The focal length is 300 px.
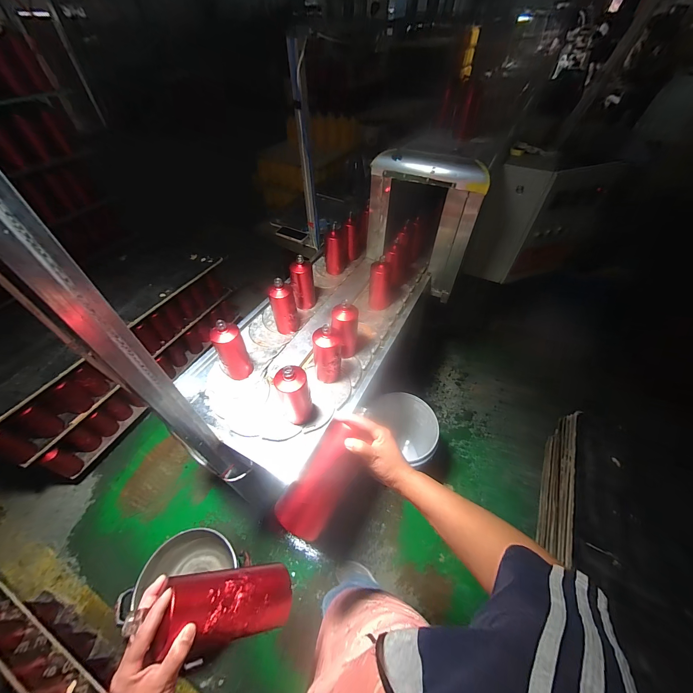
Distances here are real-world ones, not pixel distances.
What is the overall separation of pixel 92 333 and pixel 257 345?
2.026ft

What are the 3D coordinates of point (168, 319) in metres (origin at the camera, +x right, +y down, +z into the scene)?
(-0.874, -0.135, 1.463)

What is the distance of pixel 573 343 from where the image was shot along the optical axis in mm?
1504

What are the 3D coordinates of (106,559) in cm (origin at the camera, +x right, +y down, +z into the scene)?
(-92.4, 82.2, 114.8)

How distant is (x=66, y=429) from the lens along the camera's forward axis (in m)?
1.181

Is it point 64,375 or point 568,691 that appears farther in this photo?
point 64,375

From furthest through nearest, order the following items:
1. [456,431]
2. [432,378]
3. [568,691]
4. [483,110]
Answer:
1. [432,378]
2. [456,431]
3. [483,110]
4. [568,691]

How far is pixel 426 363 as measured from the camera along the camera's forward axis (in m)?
1.953

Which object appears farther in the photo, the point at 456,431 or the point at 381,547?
the point at 456,431

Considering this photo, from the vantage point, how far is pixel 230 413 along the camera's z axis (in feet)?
2.827

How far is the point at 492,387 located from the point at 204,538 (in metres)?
1.583

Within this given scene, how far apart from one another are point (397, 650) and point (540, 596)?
0.406 ft

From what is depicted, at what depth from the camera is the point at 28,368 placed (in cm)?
110.6

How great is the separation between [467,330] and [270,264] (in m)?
1.426

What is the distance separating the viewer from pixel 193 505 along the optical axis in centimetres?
126.8

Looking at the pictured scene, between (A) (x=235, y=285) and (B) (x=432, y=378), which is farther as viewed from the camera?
(A) (x=235, y=285)

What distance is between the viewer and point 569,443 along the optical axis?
1.204m

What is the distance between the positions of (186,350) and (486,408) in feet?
5.727

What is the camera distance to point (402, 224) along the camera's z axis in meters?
1.241

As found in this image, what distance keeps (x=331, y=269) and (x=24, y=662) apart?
148.3 centimetres

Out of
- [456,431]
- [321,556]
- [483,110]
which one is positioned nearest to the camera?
[483,110]

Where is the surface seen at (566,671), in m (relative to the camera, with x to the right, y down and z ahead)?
(0.119, 0.176, 0.161)

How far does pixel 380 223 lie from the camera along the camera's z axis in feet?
4.046
